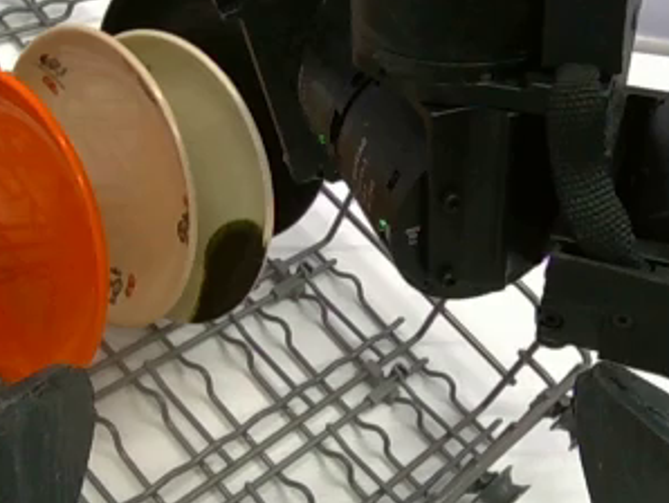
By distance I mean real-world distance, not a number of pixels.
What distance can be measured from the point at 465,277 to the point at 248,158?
0.18m

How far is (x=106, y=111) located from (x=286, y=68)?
0.14m

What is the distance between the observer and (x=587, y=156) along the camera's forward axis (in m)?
0.21

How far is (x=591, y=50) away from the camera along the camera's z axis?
0.662 feet

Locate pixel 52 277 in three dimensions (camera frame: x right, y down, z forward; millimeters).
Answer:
(-122, 12, 387)

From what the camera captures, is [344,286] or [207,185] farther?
[344,286]

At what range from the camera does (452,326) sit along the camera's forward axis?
52.1 cm

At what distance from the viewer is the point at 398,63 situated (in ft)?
0.70

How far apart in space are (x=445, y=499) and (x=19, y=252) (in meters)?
0.22

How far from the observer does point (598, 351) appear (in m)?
0.22

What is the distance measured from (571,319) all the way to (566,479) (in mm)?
311

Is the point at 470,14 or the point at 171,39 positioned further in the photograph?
the point at 171,39

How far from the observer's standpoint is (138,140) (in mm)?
407

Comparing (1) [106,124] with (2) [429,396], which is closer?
(1) [106,124]

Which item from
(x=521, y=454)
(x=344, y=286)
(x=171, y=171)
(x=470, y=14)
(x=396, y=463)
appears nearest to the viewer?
(x=470, y=14)

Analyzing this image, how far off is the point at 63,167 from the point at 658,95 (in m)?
0.23

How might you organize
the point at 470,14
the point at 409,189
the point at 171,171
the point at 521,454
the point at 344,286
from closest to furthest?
the point at 470,14
the point at 409,189
the point at 171,171
the point at 521,454
the point at 344,286

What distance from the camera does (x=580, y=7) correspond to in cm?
19.6

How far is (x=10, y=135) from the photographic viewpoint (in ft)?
1.26

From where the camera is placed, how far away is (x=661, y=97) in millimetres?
247

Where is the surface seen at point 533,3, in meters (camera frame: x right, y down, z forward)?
(0.045, -0.056, 0.200)

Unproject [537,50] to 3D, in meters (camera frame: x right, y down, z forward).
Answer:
(0.048, -0.048, 0.208)

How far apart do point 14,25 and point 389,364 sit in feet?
1.09
